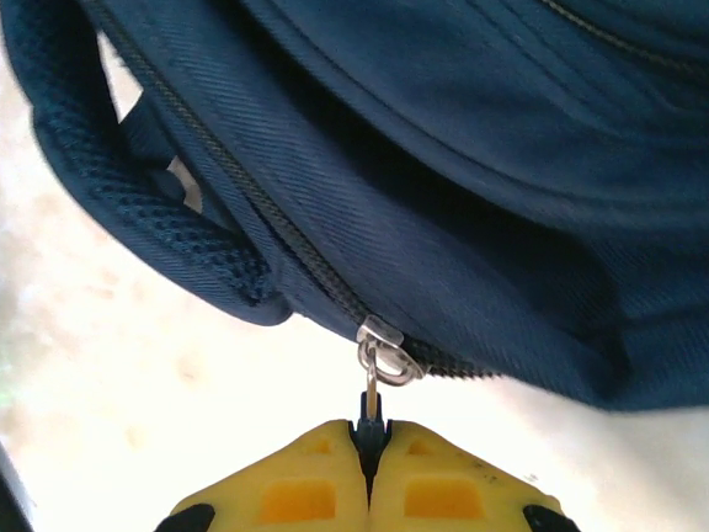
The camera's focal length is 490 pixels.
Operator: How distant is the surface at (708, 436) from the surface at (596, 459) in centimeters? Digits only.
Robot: 3.3
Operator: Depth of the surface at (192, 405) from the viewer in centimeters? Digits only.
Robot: 19.6
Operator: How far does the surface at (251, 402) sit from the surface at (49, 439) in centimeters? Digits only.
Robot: 10.2
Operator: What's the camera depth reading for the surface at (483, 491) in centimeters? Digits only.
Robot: 6.6
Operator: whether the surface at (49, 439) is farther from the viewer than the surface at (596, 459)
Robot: yes
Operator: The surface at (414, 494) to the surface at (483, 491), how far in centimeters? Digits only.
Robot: 1.0
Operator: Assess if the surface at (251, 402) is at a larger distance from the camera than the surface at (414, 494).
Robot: yes
